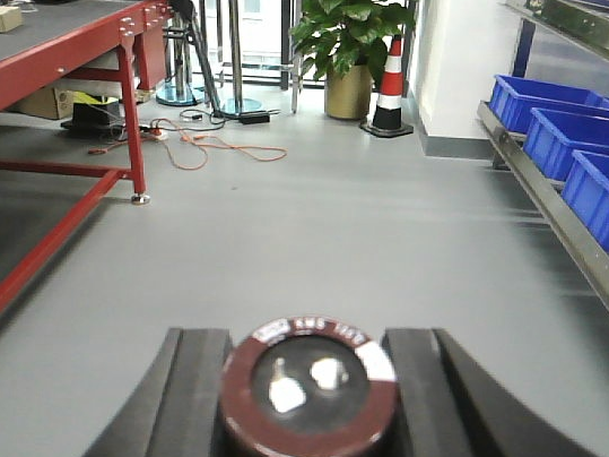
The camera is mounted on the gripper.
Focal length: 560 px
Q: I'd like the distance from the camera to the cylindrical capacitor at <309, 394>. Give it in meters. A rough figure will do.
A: 0.1
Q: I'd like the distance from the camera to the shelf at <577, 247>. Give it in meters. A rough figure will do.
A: 1.6
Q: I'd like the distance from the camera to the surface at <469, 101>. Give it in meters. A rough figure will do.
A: 2.8
